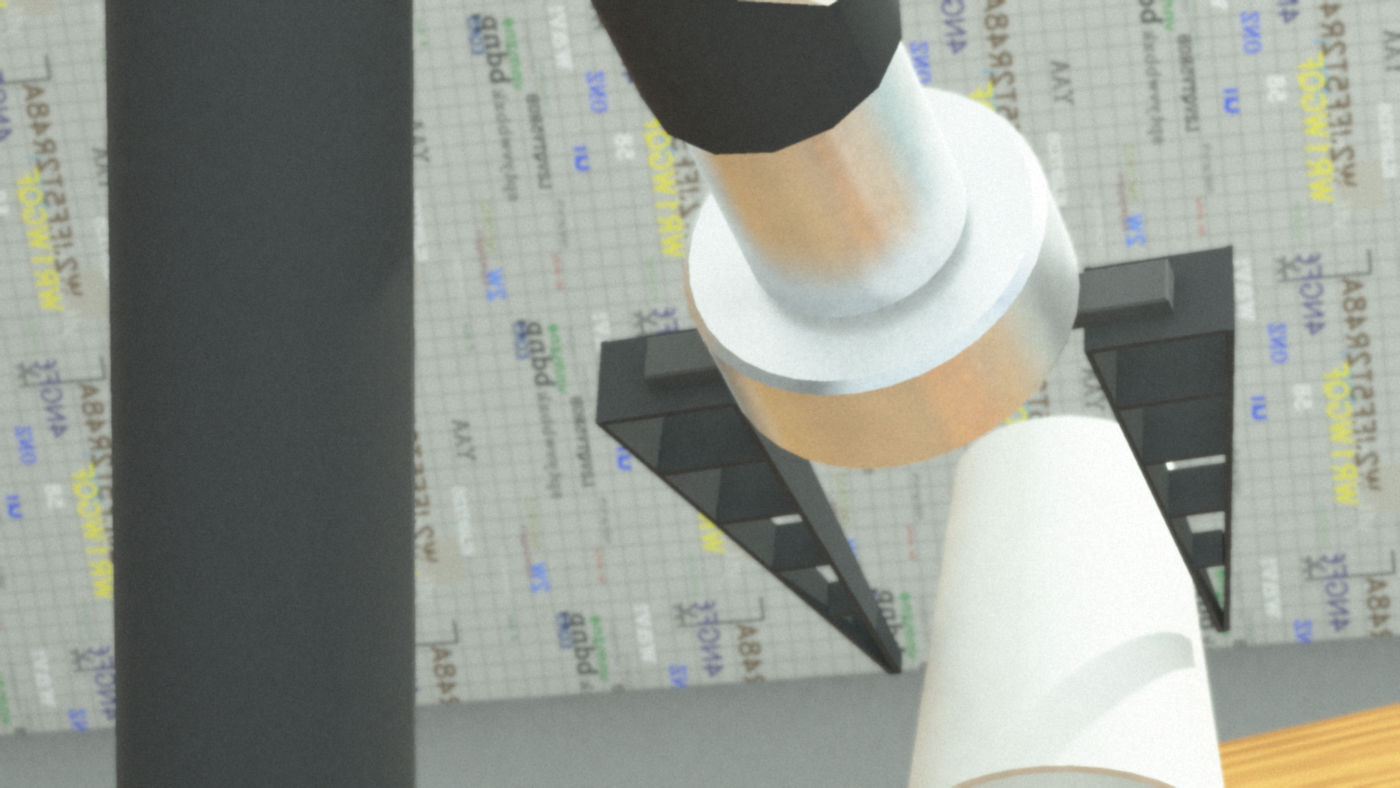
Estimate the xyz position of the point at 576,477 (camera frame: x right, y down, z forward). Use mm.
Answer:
(-103, 70, 3763)

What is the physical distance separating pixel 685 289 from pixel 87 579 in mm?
2987

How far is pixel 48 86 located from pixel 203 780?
9.744 ft

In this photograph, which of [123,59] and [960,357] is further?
[960,357]

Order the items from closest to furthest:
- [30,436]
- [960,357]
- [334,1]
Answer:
[334,1]
[960,357]
[30,436]

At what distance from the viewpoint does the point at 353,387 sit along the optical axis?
2.505ft

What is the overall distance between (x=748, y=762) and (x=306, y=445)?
2919mm

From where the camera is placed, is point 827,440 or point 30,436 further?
point 30,436

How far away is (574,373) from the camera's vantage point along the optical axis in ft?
12.236

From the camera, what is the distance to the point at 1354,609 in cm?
373.2

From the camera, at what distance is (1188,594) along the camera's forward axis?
1024 mm

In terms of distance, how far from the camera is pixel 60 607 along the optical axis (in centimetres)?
385.7

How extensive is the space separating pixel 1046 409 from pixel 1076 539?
2692 mm

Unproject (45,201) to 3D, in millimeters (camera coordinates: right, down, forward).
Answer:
(-541, -159, 3724)

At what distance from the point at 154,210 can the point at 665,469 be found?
223mm

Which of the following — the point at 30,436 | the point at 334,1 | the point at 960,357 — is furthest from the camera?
the point at 30,436

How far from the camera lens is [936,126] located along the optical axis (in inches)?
34.55

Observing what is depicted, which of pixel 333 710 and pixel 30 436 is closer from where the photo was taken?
pixel 333 710

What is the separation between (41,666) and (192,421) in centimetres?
316.4

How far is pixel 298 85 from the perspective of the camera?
29.53 inches

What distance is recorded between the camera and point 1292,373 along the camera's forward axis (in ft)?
12.019

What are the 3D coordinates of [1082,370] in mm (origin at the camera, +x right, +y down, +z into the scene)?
(312, -19, 3681)

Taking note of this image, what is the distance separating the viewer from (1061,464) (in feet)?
3.371
